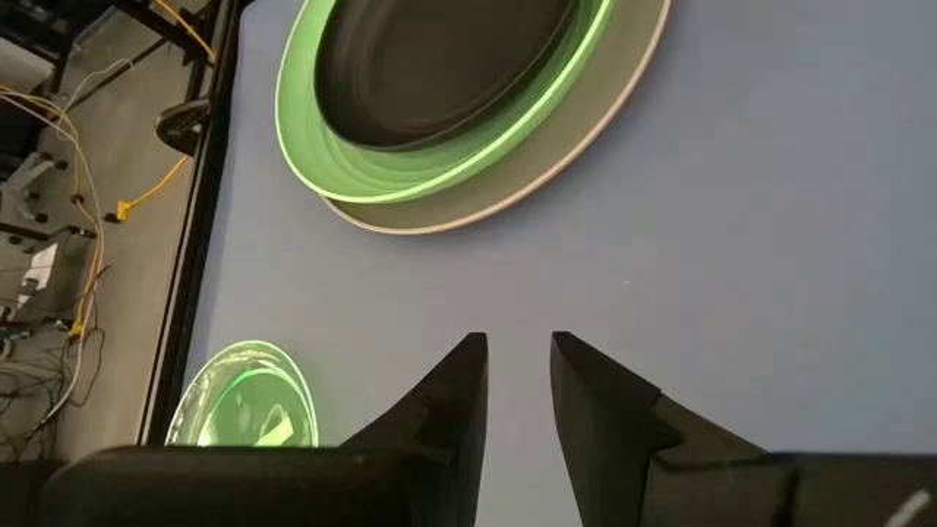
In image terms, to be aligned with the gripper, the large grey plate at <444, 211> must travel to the right.
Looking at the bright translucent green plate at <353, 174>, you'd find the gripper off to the right in this shot.
